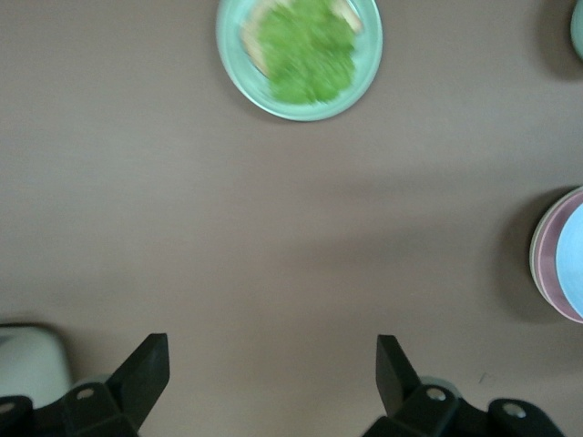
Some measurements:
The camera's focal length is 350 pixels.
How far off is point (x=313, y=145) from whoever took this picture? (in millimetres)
475 mm.

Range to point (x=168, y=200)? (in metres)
0.471 m.

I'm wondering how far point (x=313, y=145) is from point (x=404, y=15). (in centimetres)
20.5 cm.

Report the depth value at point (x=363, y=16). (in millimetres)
442 mm.

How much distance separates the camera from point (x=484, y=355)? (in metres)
0.545 m.

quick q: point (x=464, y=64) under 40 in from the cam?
Yes.

